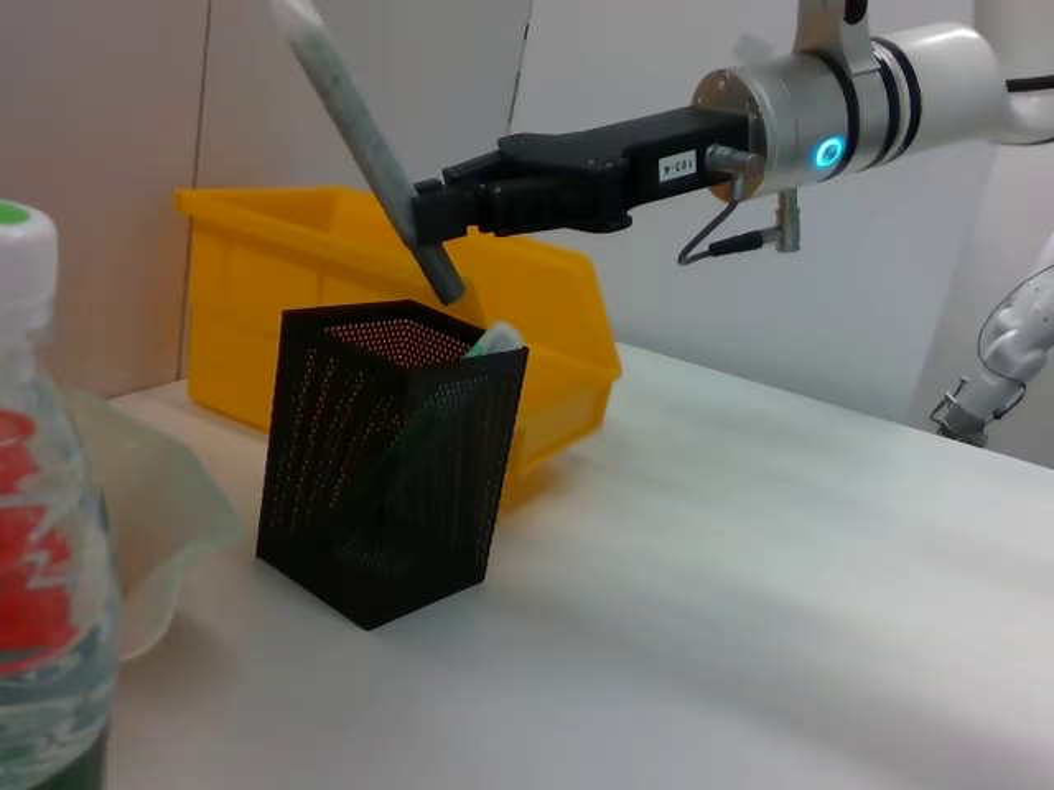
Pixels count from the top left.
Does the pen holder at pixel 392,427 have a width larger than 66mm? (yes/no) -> yes
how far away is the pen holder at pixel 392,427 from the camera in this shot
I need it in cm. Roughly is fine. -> 36cm
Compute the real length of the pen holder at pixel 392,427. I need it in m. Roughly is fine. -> 0.14m
